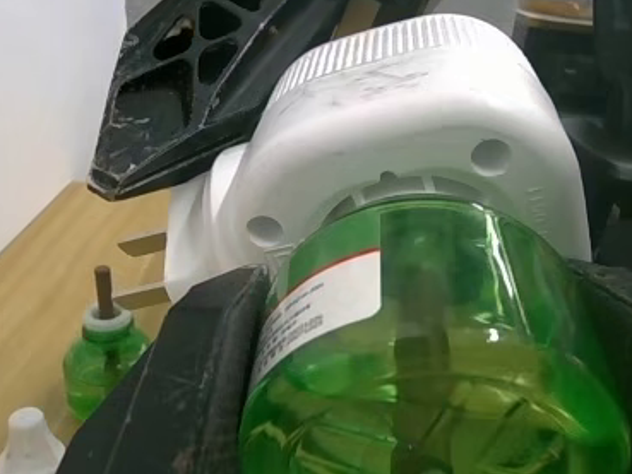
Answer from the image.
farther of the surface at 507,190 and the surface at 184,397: The surface at 507,190.
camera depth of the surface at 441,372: 0.07 m.
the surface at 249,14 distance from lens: 0.12 m.
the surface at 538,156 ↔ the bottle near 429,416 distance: 0.04 m.
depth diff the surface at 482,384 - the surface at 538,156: -0.02 m.
